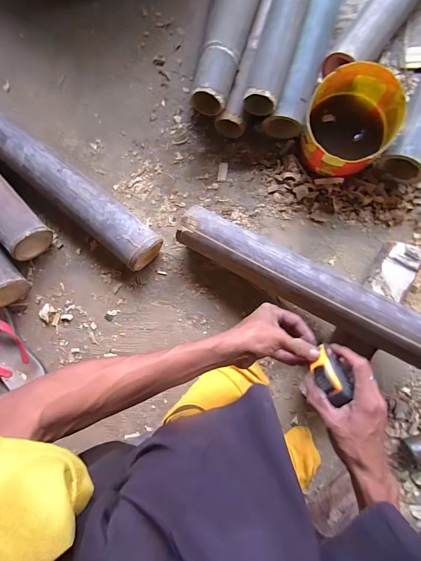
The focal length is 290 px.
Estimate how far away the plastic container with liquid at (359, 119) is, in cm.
51.6
